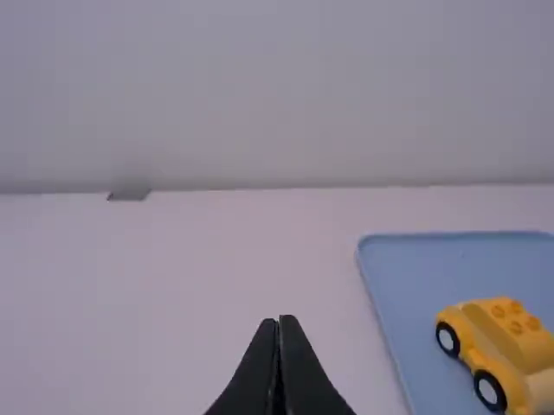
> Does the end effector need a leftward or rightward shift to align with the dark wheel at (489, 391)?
Right
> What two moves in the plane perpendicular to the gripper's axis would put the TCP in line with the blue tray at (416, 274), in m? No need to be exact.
Right by 0.16 m / down by 0.16 m
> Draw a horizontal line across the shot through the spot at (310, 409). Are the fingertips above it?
Yes
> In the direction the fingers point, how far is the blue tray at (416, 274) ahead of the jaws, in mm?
252 mm
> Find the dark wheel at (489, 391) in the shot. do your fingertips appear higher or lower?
Higher
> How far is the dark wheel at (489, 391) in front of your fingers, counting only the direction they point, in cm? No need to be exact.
10 cm
